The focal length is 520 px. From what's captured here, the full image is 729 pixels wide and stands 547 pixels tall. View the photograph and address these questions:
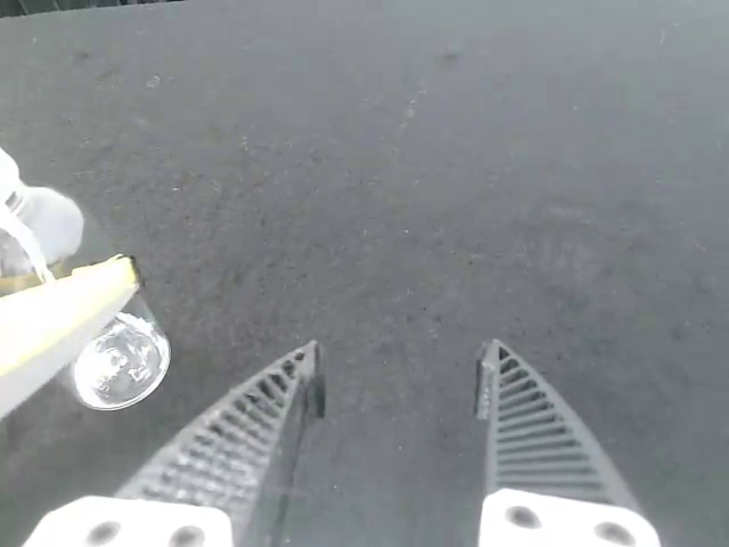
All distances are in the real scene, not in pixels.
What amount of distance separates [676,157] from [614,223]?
5.9cm

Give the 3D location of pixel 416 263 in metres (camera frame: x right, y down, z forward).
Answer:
(0.027, -0.003, 0.232)

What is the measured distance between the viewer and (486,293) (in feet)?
0.73

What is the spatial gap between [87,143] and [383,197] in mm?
163

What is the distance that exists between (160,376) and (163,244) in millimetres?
65

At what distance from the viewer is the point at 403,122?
0.28m

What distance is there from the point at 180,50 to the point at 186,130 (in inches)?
2.82

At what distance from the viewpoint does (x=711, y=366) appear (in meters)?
0.20

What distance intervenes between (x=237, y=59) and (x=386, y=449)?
0.24 meters

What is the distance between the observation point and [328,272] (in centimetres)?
23.1

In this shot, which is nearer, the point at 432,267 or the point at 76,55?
the point at 432,267

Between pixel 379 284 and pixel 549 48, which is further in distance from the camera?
pixel 549 48

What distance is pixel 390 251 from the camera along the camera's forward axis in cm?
23.6

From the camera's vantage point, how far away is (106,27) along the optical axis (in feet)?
1.09

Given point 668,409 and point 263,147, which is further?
point 263,147

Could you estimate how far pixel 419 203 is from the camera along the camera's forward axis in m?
0.25

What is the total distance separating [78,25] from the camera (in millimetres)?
333

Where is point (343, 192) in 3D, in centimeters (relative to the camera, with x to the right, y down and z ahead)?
(-0.6, -3.9, 25.6)

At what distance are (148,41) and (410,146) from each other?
0.604 feet

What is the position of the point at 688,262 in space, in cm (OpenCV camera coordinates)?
(14.8, -0.3, 23.0)

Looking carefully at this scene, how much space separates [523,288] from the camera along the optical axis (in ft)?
0.74
